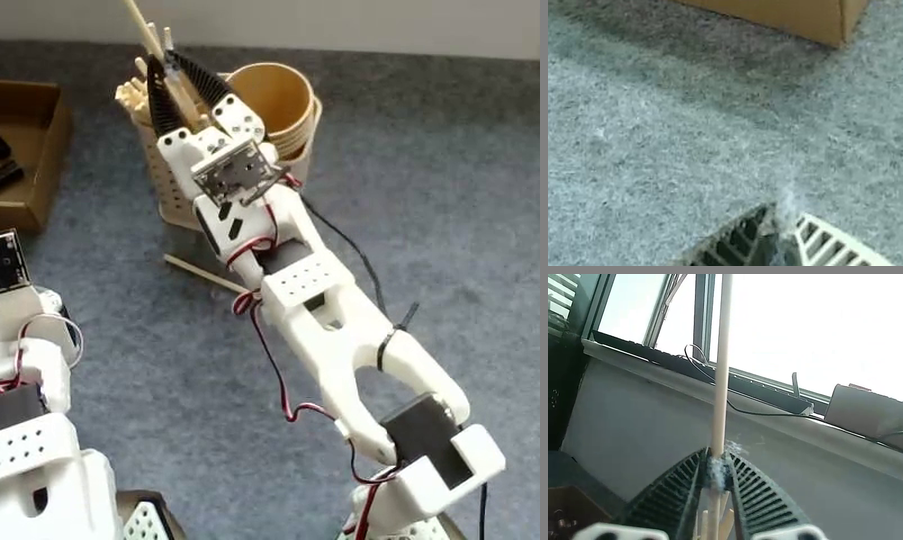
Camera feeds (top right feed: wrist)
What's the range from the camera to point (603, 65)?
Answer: About 9.6 inches
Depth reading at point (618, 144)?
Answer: About 8.8 inches
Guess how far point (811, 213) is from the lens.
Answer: About 7.7 inches
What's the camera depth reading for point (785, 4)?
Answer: About 8.6 inches
